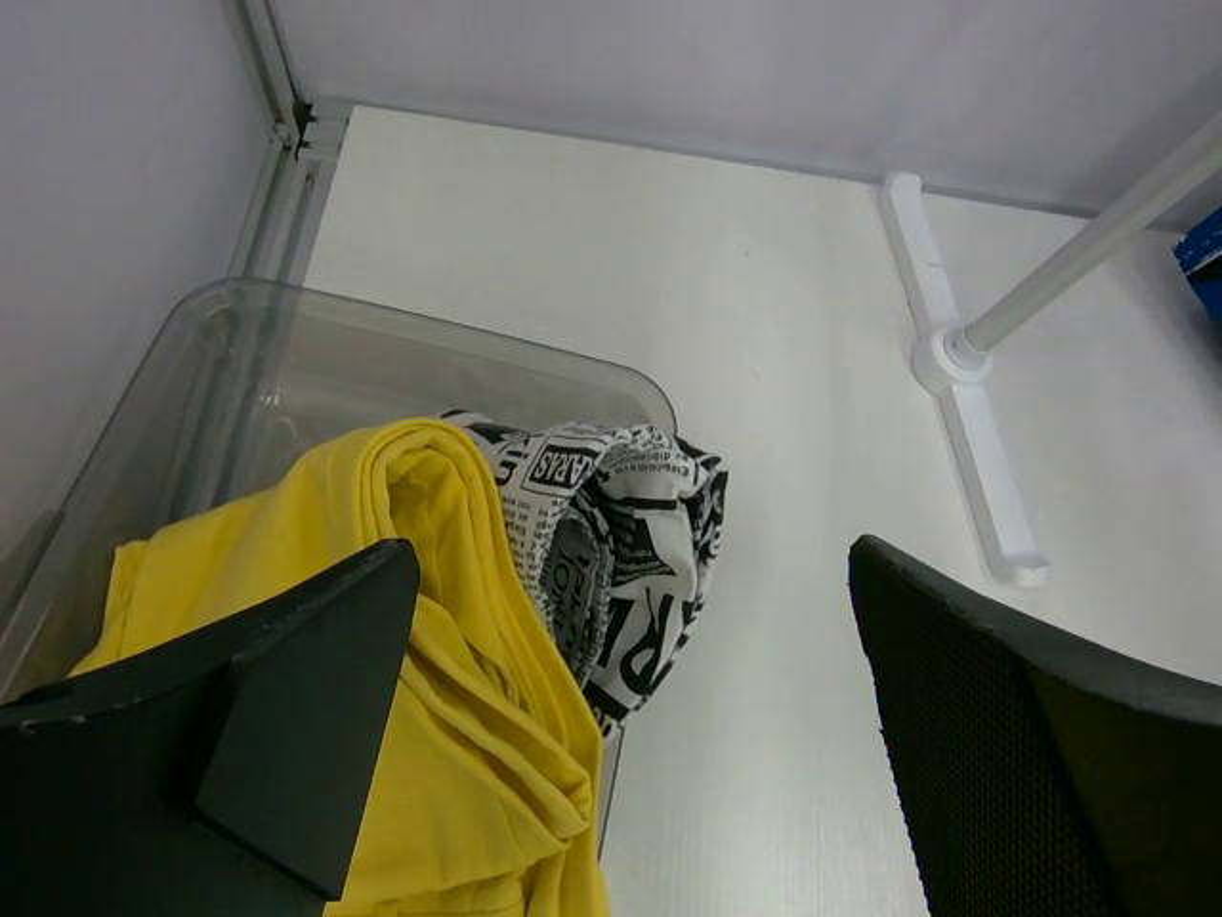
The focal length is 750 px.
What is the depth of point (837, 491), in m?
0.547
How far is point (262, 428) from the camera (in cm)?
50.1
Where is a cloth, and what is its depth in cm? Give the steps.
Position in the image: (613, 507)
Edges: (522, 576), (726, 480)
Span in the image = √((726 - 522)² + (576 - 480)²) = 225 px
Physical span ≈ 10.2 cm
Depth = focal length · physical span / span in the image = 750 · 10.2 / 225 = 34.0 cm
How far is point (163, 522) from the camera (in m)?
0.445
